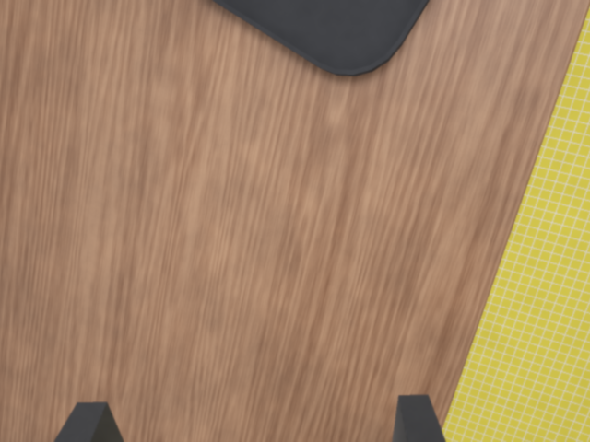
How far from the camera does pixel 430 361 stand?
37.4 cm

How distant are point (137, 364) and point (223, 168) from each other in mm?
216

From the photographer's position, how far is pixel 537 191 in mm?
950

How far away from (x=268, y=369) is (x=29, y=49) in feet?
1.194

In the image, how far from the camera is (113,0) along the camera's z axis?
393mm

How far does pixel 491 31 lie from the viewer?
32.0 cm

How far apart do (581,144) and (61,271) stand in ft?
3.164

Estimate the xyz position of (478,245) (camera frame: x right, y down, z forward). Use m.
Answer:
(0.144, 0.019, 0.348)

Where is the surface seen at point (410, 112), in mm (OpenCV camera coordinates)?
(89, -83, 344)

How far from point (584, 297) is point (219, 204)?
0.914m

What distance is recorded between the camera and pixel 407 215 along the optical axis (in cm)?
35.8

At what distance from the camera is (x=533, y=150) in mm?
326

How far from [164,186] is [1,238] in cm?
19.3

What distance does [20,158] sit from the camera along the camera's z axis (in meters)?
0.446

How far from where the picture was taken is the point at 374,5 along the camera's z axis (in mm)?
335

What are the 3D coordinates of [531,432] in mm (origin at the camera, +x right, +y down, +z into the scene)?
(557, 499, 1041)

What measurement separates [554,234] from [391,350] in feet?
2.470

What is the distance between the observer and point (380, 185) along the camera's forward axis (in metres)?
0.360
